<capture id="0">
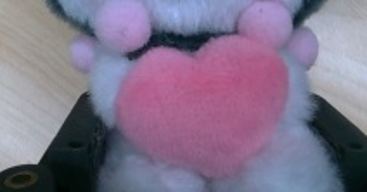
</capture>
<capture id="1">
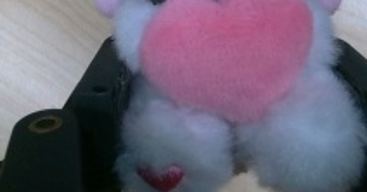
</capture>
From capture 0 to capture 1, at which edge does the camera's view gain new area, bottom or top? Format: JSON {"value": "bottom"}
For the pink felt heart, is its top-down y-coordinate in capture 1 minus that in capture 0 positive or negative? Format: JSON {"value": "negative"}
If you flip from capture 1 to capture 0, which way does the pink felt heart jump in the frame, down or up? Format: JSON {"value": "down"}
